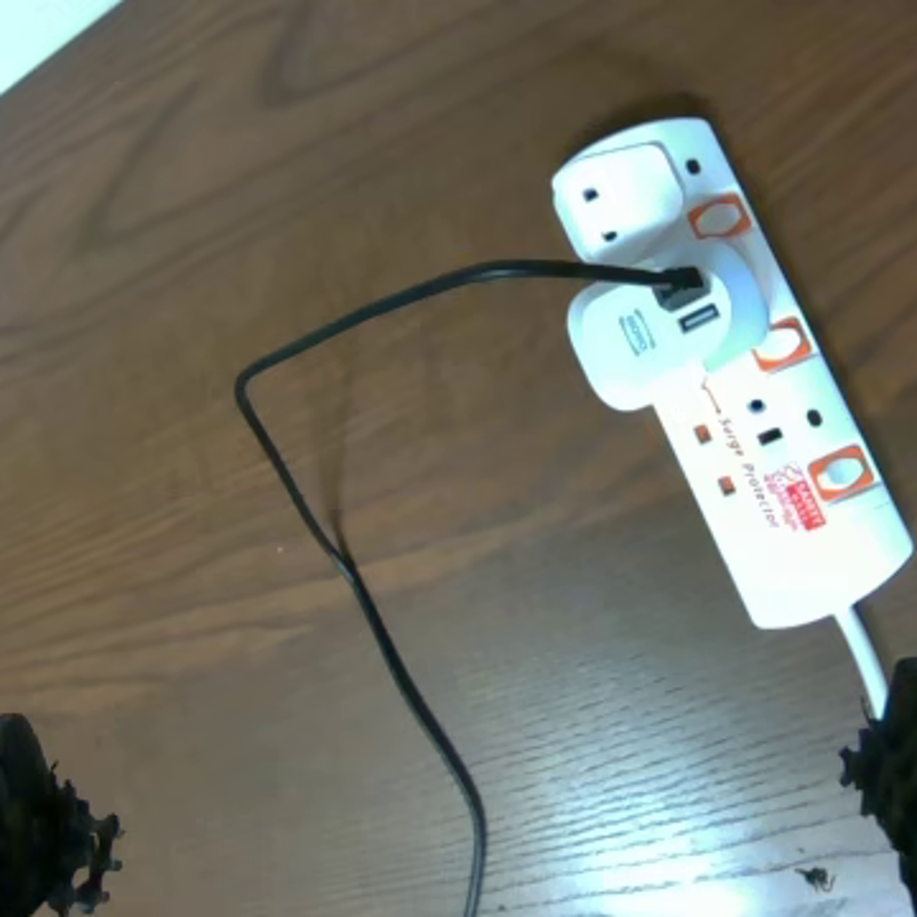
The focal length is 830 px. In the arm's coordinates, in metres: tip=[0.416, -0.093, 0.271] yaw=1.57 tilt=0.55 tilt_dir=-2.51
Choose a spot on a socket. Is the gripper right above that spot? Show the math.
Socket: pixel (729, 454)
Where the gripper would land: (662, 540)
Error right in the picture ≈ 0.028 m
Error up in the picture ≈ 0.038 m
Picture right, in the arm's axes = (cos(yaw), sin(yaw)) = (cos(1.57), sin(1.57)) = (0.001, 1.000)
Picture up, in the arm's axes = (-sin(yaw), cos(yaw)) = (-1.000, 0.001)
Move = error right × picture right + error up × picture up = 0.028 × (0.001, 1.000) + 0.038 × (-1.000, 0.001) = (-0.038, 0.028) m
New position = tip + move = (0.416, -0.093) + (-0.038, 0.028) = (0.378, -0.065) m
Distance to move = √((-0.038)² + 0.028²) = 0.047 m
Lined up (within 0.02 m)? 0.047 ≥ 0.02, so no
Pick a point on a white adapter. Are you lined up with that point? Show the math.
White adapter: pixel (630, 345)
Where the gripper would land: (662, 540)
Error right in the picture ≈ -0.007 m
Error up in the picture ≈ 0.078 m
Picture right, in the arm's axes = (cos(yaw), sin(yaw)) = (cos(1.57), sin(1.57)) = (0.001, 1.000)
Picture up, in the arm's axes = (-sin(yaw), cos(yaw)) = (-1.000, 0.001)
Move = error right × picture right + error up × picture up = -0.007 × (0.001, 1.000) + 0.078 × (-1.000, 0.001) = (-0.078, -0.007) m
New position = tip + move = (0.416, -0.093) + (-0.078, -0.007) = (0.338, -0.100) m
Distance to move = √((-0.078)² + (-0.007)²) = 0.078 m
Lined up (within 0.02 m)? 0.078 ≥ 0.02, so no
